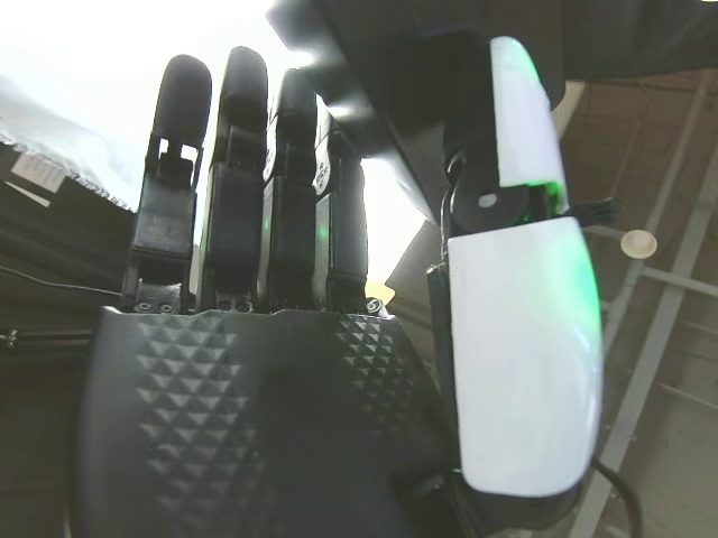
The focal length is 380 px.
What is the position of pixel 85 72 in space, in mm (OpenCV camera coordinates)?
(-237, -186, 299)

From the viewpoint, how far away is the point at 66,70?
289 millimetres

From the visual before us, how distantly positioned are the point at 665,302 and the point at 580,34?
66.87 inches

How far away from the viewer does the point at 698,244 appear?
7.115 ft

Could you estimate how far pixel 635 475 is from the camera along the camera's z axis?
2.094 m

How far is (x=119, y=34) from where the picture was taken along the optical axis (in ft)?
0.973

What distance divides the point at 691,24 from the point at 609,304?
1.462 metres

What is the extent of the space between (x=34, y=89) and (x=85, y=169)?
76 millimetres

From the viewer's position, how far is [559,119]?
230.5 centimetres

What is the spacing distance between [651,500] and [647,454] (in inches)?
9.61

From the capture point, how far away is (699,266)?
85.00 inches

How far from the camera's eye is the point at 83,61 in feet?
0.961

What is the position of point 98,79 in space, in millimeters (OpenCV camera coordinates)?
(-233, -185, 308)

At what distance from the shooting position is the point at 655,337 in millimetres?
2007

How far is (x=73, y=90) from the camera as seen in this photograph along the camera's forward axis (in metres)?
0.301

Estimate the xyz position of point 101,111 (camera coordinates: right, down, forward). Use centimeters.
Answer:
(-24.2, -16.6, 32.7)

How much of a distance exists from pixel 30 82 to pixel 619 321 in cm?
236.3

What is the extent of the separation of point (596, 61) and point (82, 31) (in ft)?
4.039
